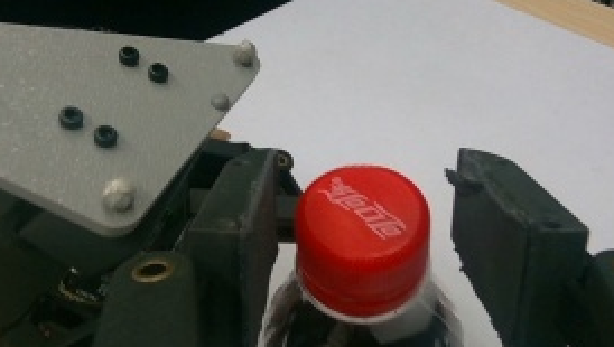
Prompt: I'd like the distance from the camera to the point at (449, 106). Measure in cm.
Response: 40.1 centimetres

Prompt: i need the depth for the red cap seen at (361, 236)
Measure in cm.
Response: 10.1 centimetres

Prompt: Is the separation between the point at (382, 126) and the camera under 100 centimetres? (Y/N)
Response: Y

